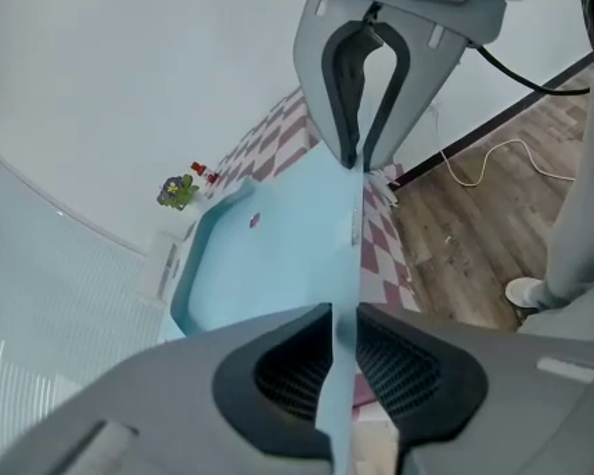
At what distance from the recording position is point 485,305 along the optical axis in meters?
0.581

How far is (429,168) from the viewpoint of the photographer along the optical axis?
89.8cm

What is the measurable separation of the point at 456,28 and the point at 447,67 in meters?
0.020

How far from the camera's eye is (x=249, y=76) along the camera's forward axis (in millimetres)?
586

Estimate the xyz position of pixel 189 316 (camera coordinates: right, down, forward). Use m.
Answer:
(-0.219, 0.161, 0.412)

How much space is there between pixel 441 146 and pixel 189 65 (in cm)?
111.2

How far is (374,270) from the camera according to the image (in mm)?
344

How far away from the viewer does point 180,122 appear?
2.338 ft

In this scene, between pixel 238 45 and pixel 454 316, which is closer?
pixel 238 45

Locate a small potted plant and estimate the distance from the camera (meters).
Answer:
(179,189), 0.577 meters

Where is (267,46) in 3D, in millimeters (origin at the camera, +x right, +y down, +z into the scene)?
(-123, -590, 505)

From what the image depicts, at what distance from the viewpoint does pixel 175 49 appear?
49.4cm

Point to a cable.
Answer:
(514, 143)

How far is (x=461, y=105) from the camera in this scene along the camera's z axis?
60.7cm

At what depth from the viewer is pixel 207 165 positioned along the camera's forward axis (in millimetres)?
879

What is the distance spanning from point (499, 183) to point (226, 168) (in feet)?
3.729

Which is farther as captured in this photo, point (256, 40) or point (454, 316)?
point (454, 316)

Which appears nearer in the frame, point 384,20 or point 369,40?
point 384,20

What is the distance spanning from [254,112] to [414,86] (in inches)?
29.69

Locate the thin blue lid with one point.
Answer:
(273,254)
